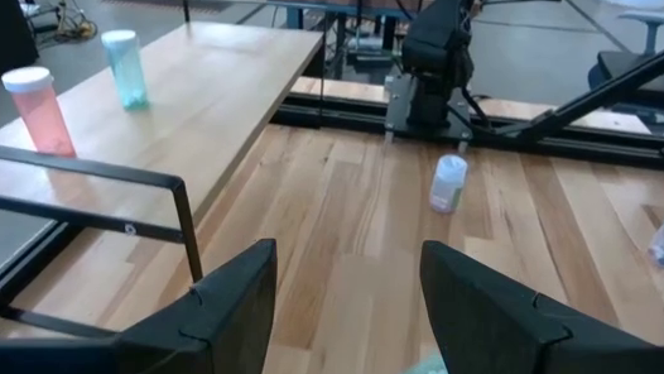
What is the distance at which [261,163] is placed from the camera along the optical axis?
21.52 inches

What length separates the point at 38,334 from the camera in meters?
0.33

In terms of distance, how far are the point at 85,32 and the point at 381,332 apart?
12.313ft

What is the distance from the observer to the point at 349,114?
0.64 m

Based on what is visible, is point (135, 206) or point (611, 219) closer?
point (135, 206)

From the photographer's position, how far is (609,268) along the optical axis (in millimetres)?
422

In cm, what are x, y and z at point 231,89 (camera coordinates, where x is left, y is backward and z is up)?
(9.7, -39.1, 9.4)

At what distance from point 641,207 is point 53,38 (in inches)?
152.74

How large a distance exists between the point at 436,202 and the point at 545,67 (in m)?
3.05

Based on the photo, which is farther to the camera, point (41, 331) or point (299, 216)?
point (299, 216)

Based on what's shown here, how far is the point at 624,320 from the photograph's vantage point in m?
0.37

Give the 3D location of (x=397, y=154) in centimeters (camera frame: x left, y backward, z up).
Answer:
(-9.1, -58.0, 4.5)

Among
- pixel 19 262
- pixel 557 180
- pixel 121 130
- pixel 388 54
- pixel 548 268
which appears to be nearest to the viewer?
pixel 121 130

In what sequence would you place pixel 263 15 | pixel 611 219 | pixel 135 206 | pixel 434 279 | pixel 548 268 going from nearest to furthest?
pixel 434 279
pixel 135 206
pixel 548 268
pixel 611 219
pixel 263 15

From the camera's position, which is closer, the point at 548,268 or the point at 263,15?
the point at 548,268

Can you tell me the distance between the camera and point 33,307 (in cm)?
34.7

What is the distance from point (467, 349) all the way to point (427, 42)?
0.51 metres

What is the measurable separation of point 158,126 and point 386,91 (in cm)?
48.2

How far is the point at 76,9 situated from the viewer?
3431 millimetres

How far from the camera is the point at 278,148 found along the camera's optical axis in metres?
0.58

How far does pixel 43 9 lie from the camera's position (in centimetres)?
325.5

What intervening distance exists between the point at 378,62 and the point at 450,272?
7.808 ft

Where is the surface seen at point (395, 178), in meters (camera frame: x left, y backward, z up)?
(-0.082, -0.533, 0.011)
